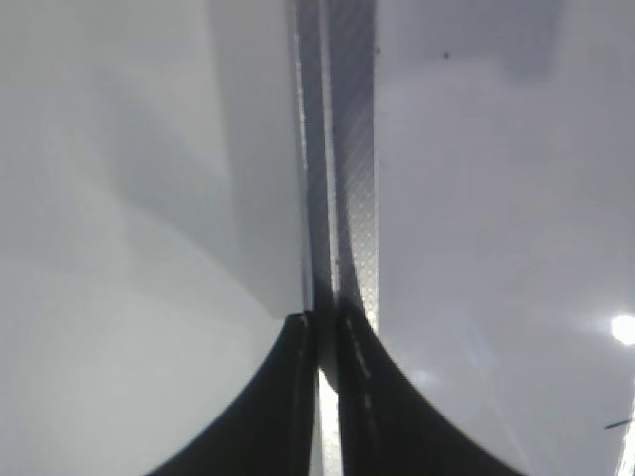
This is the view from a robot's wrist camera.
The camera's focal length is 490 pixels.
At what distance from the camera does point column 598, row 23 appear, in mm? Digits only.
141
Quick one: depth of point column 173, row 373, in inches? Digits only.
6.8
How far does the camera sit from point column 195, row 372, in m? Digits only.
0.173
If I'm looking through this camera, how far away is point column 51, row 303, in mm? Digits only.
157
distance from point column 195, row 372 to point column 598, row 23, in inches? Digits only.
6.6
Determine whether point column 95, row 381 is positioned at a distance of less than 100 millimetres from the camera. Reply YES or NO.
NO
